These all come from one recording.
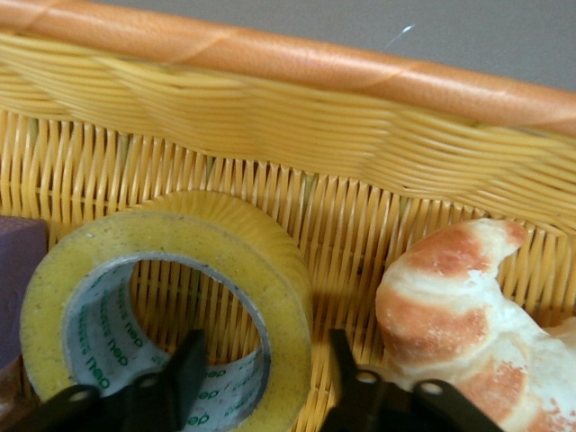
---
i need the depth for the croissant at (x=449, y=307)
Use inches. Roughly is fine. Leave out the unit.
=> 5
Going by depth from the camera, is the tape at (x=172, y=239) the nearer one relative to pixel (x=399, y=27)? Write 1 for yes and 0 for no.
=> 1
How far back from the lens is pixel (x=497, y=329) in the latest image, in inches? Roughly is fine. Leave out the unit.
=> 5
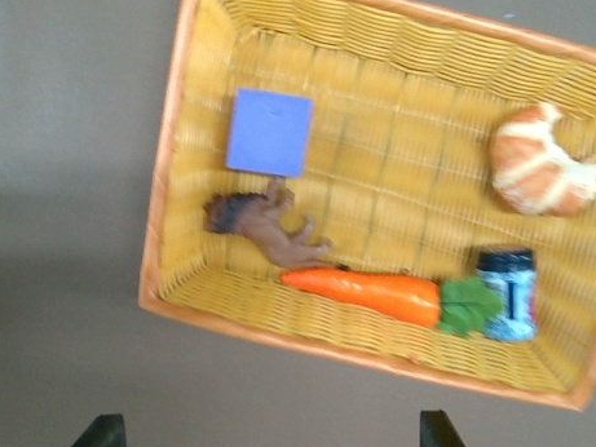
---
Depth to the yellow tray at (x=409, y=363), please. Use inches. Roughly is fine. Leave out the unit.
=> 16
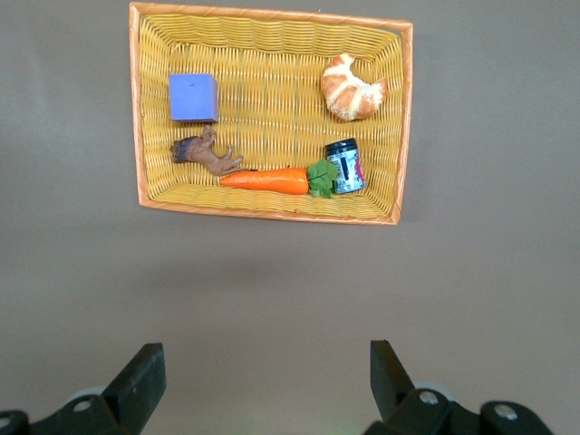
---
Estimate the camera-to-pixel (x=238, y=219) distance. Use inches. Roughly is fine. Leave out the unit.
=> 23
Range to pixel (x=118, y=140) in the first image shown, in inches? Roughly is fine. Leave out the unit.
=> 6
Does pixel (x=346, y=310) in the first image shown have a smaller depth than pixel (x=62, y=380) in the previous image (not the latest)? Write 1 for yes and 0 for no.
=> 1
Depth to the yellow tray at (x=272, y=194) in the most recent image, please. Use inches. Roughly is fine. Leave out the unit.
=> 22
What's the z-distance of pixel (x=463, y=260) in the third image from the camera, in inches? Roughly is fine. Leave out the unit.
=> 23
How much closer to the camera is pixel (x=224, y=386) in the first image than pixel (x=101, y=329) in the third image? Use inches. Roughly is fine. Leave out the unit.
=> 18
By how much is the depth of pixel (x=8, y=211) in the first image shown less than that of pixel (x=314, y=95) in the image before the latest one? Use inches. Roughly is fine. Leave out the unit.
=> 11
